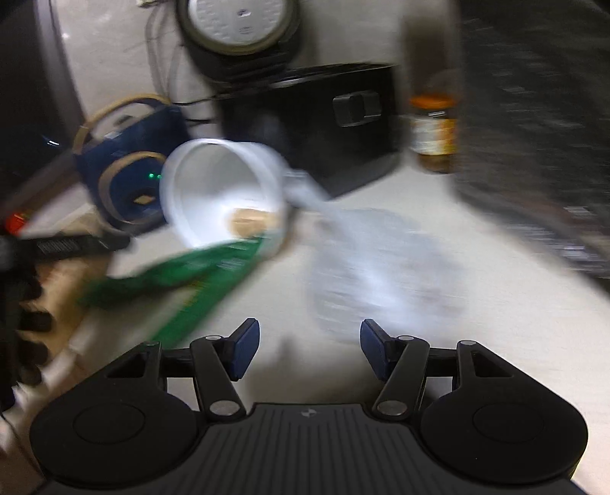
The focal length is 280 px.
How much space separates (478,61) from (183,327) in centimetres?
37.6

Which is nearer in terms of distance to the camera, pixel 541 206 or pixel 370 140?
pixel 541 206

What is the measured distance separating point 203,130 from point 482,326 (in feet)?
2.128

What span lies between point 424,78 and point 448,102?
124 millimetres

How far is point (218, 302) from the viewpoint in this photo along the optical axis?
27.5cm

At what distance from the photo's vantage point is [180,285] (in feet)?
0.987

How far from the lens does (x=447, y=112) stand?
12.69 inches

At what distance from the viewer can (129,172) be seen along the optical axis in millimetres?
342

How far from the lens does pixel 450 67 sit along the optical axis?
346 mm

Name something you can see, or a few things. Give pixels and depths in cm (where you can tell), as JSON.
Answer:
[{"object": "clear plastic bag", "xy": [378, 267]}, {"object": "cup", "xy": [214, 190], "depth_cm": 34.1}]

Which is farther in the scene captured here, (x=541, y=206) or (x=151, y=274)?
(x=151, y=274)

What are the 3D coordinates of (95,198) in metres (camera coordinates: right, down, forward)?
(-0.341, -0.093, 0.350)

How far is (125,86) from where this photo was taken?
0.430 m

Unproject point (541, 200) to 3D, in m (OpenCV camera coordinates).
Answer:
(0.216, -0.052, 0.195)

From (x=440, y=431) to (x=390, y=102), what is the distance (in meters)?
0.381

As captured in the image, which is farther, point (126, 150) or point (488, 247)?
point (126, 150)

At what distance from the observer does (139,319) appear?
0.279 meters

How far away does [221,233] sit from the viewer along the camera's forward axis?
1.167 feet
